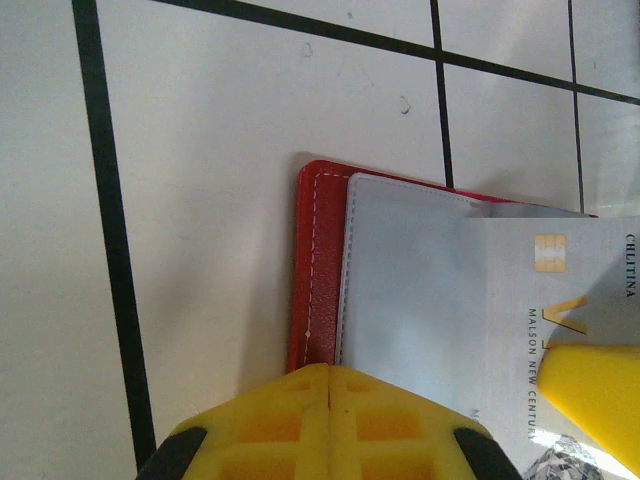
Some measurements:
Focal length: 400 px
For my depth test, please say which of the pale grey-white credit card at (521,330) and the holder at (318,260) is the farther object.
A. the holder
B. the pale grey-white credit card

B. the pale grey-white credit card

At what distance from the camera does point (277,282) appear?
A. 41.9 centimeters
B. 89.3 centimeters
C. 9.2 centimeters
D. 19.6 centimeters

C. 9.2 centimeters

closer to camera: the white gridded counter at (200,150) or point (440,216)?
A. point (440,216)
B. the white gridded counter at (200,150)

B. the white gridded counter at (200,150)

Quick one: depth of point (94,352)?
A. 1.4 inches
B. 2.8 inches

B. 2.8 inches

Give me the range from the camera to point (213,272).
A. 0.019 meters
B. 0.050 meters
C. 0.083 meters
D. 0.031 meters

C. 0.083 meters

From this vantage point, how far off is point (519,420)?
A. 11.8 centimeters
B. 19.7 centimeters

A. 11.8 centimeters

